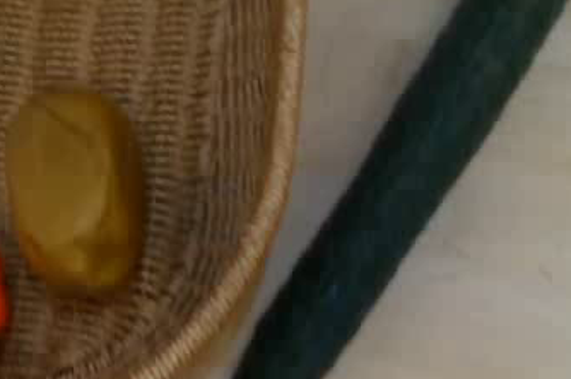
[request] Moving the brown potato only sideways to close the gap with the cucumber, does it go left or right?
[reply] Right
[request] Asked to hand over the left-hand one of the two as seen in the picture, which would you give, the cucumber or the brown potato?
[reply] The brown potato
